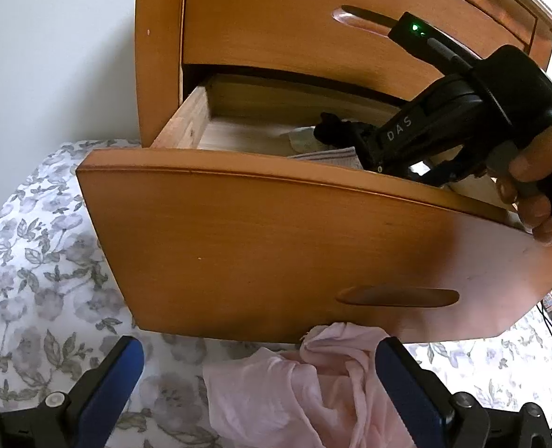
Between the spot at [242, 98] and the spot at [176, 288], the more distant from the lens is the spot at [242, 98].
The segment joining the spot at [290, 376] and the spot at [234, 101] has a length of thirty-five centimetres.
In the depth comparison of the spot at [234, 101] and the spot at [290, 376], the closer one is the spot at [290, 376].
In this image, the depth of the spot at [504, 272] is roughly sixteen centimetres.
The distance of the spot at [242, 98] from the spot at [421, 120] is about twenty-nine centimetres.
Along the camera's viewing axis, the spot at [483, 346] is thirty-seven centimetres out.
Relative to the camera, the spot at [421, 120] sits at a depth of fourteen centimetres.
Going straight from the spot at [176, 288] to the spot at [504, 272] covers twenty-three centimetres.
